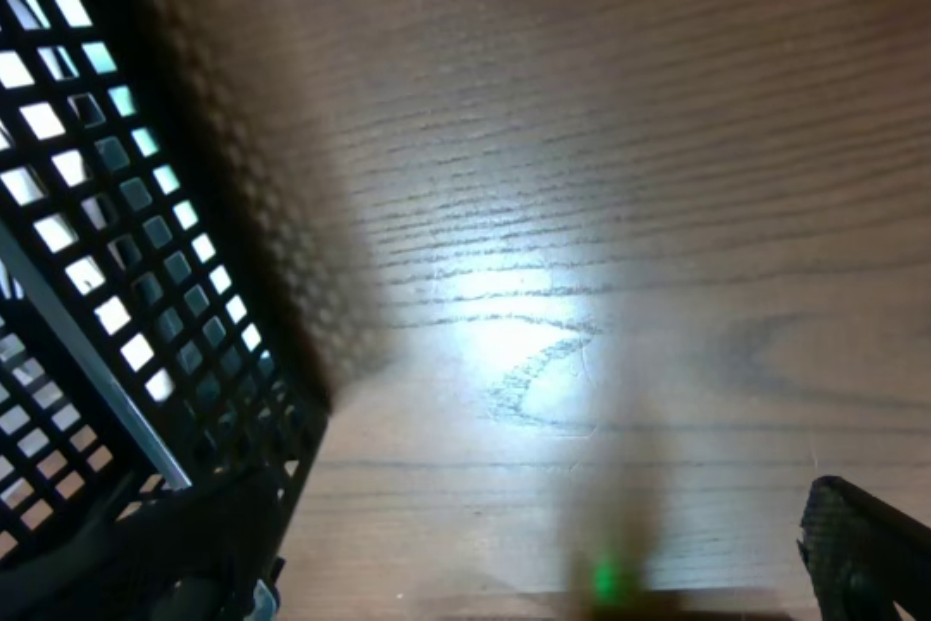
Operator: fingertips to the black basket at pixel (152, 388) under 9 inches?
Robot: yes
